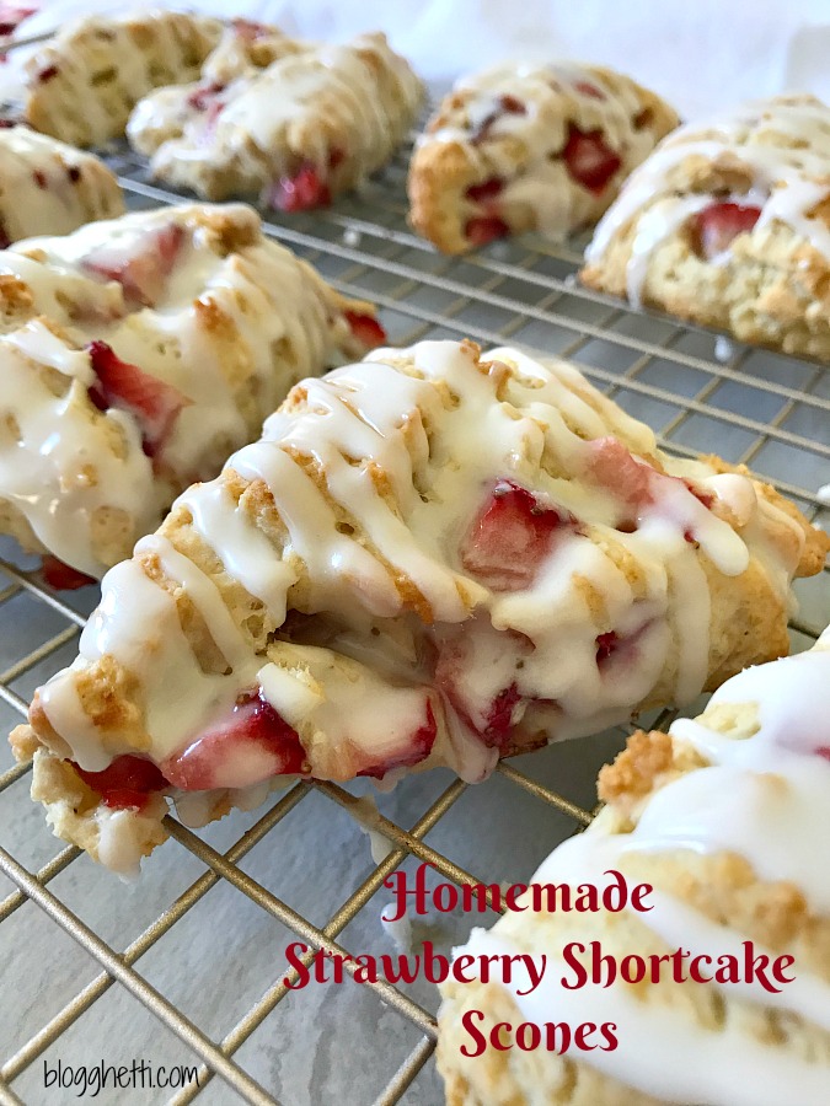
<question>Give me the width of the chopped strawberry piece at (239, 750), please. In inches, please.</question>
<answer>0.5 inches.</answer>
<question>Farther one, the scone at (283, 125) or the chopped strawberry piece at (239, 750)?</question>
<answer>The scone.</answer>
